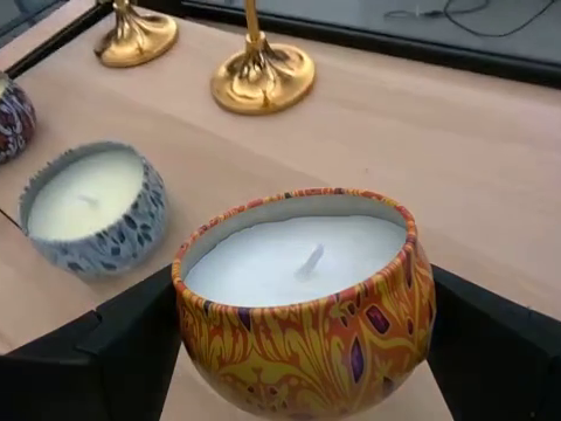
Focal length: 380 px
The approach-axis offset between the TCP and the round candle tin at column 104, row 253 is 4.4 centimeters.
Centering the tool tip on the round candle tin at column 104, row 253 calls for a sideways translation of 7.4 centimeters left.
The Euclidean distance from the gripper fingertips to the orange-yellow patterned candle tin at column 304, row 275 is 2.0 centimeters.
